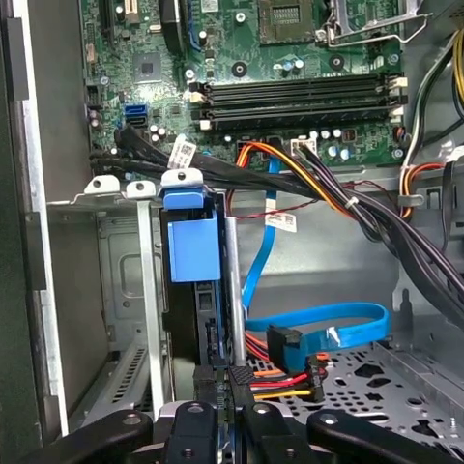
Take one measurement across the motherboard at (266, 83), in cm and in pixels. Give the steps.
Physical size ≈ 24.0 cm
Edges: (86, 83), (406, 83)
Size in the image = 406 - 86 = 320 px
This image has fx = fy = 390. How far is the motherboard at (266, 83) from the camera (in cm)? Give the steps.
Distance from the camera = focal length × physical size / size in the image = 390 × 24.0 / 320 = 29.2 cm
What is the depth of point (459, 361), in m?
0.250
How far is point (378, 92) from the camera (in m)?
0.288
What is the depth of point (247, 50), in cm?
29.6
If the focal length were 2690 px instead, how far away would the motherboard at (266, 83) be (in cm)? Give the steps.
Distance from the camera = focal length × physical size / size in the image = 2690 × 24.0 / 320 = 201.8 cm
